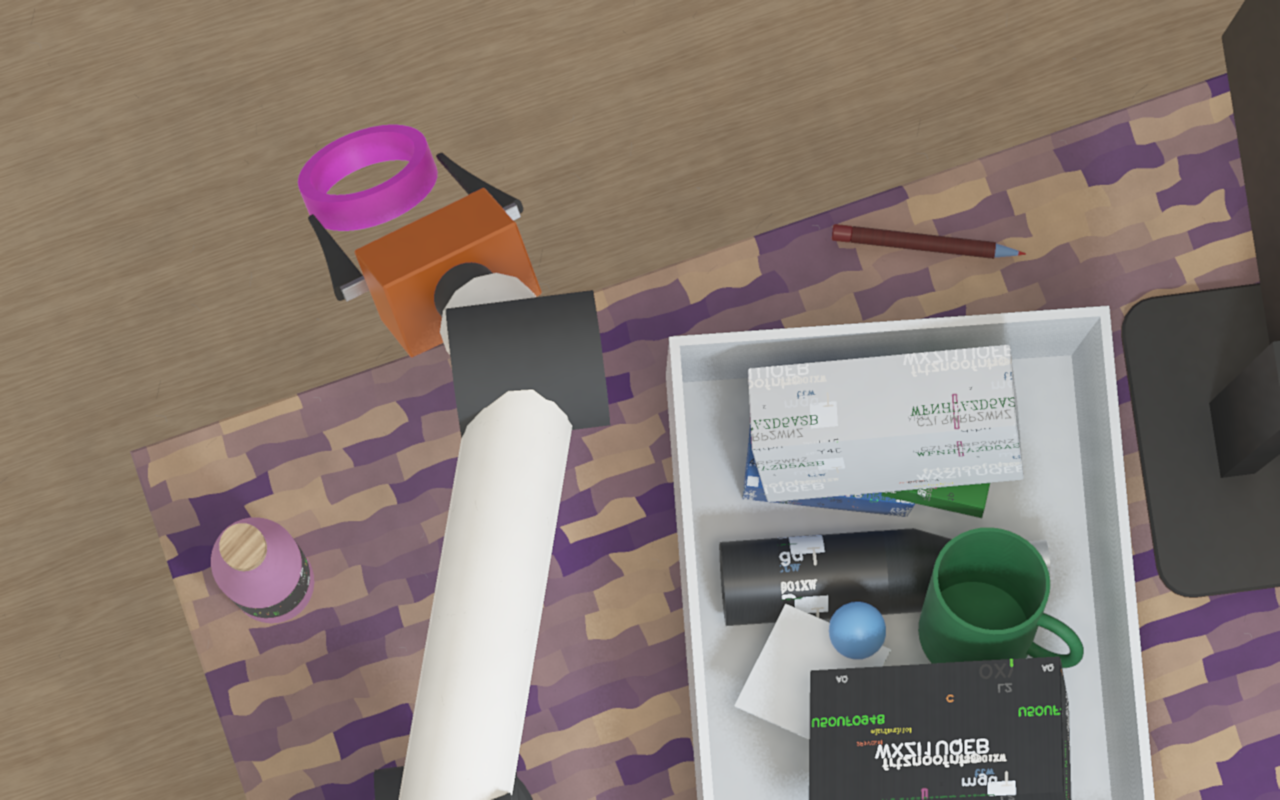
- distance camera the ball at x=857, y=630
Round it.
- 9ft
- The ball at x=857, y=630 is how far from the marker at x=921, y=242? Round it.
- 1ft
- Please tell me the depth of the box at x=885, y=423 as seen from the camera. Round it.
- 8ft
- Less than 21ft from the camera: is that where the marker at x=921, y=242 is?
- Yep
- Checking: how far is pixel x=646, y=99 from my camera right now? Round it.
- 12ft
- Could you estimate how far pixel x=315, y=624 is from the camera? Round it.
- 9ft
